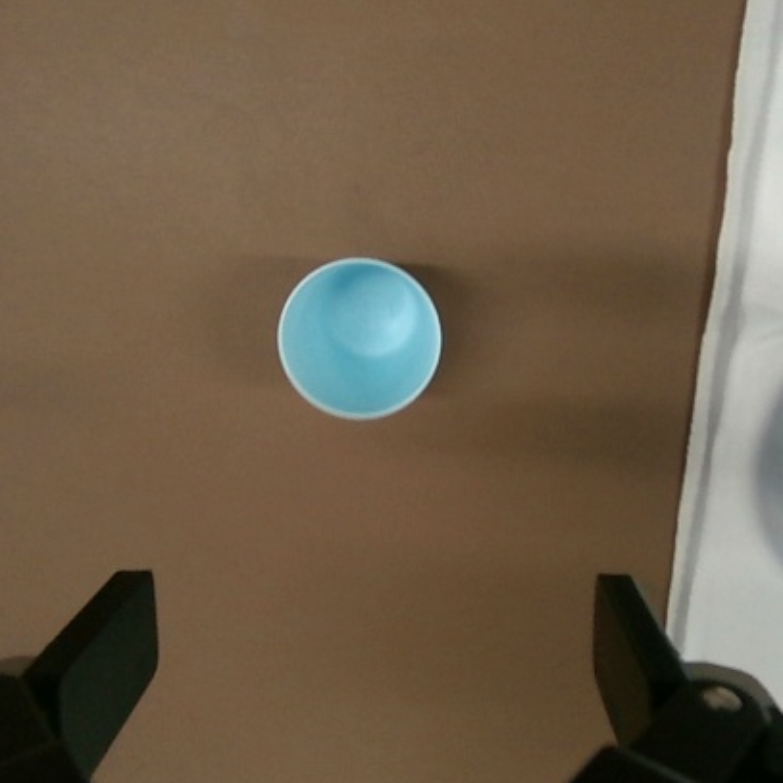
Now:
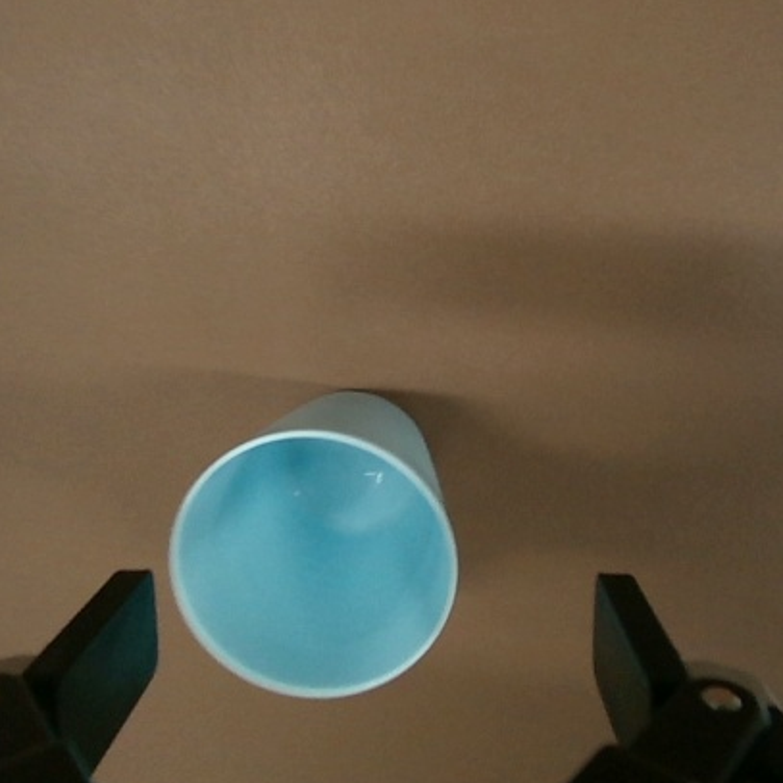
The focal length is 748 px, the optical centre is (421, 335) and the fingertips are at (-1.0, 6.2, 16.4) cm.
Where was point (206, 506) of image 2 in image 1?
[294, 318]
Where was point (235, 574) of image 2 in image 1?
[310, 364]
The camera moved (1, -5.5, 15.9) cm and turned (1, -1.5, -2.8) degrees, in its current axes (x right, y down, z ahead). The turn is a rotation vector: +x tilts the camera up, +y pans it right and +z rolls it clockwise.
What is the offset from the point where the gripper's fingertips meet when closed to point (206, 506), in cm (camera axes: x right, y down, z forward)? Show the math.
In image 1: (294, 318)
Lens distortion: small
Without the rotation = (294, 318) rotated by (-1, 1.5, 2.8) degrees = (315, 325)
Disparity in y = 325 − 506 = -181 px
Pixels from centre = 325 − 335 = -10 px
Depth = (focal length × move down − pixels from centre × move ahead) / disparity = (748 × (-5.5) − (-10) × 15.9) / (-181) = (-4114 − (-159)) / (-181) = -3955 / (-181) = 21.9 cm
Right of the camera = (x − centre x) × depth / focal length = (206 − 421) × 21.9 / 748 = -6.3 cm
Down from the camera = (y − centre y) × depth / focal length = (506 − 335) × 21.9 / 748 = 5.0 cm
From the fingertips = (right, down, depth) − fingertips = (-6.3, 5.0, 21.9) − (-1.0, 6.2, 16.4) = (-5.3, -1.2, 5.5) cm
Between the fingers? no
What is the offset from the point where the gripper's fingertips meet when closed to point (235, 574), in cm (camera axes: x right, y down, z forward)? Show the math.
In image 1: (310, 364)
Lens distortion: small
Without the rotation = (310, 364) rotated by (-1, 1.5, 2.8) degrees = (328, 372)
Disparity in y = 372 − 574 = -202 px
Pixels from centre = 372 − 335 = 37 px
Depth = (focal length × move down − pixels from centre × move ahead) / disparity = (748 × (-5.5) − 37 × 15.9) / (-202) = (-4114 − 588.3) / (-202) = -4702.3 / (-202) = 23.3 cm
Right of the camera = (x − centre x) × depth / focal length = (235 − 421) × 23.3 / 748 = -5.8 cm
Down from the camera = (y − centre y) × depth / focal length = (574 − 335) × 23.3 / 748 = 7.4 cm
From the fingertips = (right, down, depth) − fingertips = (-5.8, 7.4, 23.3) − (-1.0, 6.2, 16.4) = (-4.8, 1.2, 6.9) cm
Between the fingers? no
